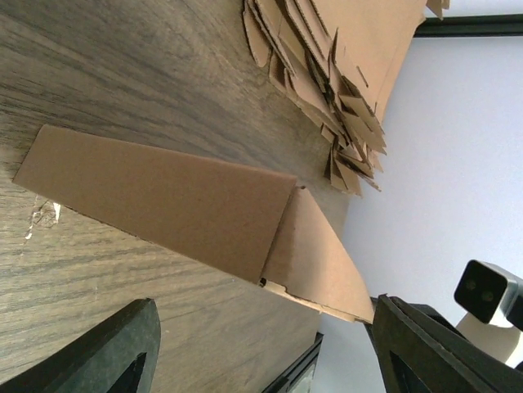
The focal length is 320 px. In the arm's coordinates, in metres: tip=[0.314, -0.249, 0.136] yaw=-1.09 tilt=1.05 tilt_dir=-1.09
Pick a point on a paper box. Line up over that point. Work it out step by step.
Paper box: pixel (243, 220)
Going straight down, the gripper lands at: (35, 217)
Gap right in the image ≈ 0.007 m
Gap up in the image ≈ 0.026 m
Image right, in the arm's axes = (cos(yaw), sin(yaw)) = (cos(-1.09), sin(-1.09)) = (0.462, -0.887)
Image up, in the arm's axes = (-sin(yaw), cos(yaw)) = (0.887, 0.462)
Move = gap right · image right + gap up · image up = 0.007 · (0.462, -0.887) + 0.026 · (0.887, 0.462) = (0.026, 0.006) m
New position = tip + move = (0.314, -0.249) + (0.026, 0.006) = (0.340, -0.243) m
Length of the move = √(0.026² + 0.006²) = 0.027 m
Lined up already (within 0.02 m)? 0.027 ≥ 0.02, so no
